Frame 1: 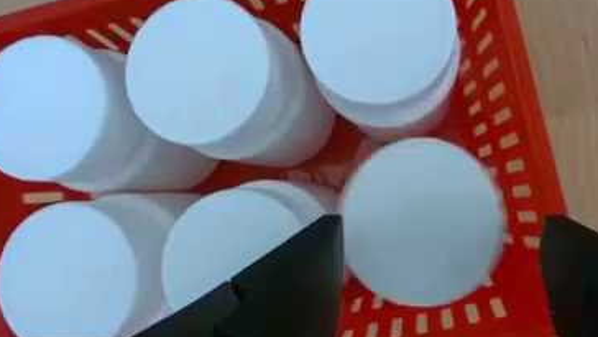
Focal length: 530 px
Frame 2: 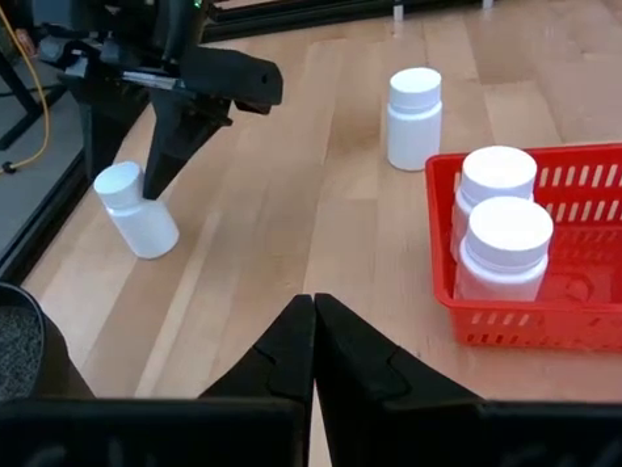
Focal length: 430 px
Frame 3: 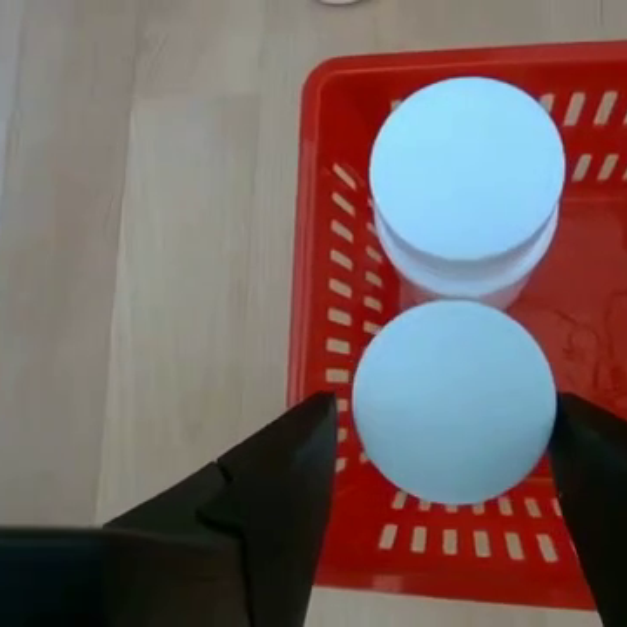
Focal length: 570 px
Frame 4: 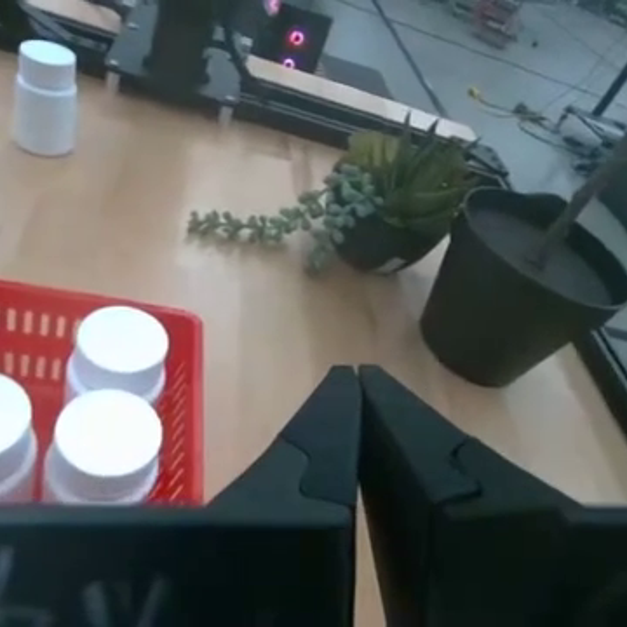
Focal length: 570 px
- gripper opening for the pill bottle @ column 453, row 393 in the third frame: 33 mm
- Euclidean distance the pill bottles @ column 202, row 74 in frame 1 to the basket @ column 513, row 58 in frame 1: 71 mm
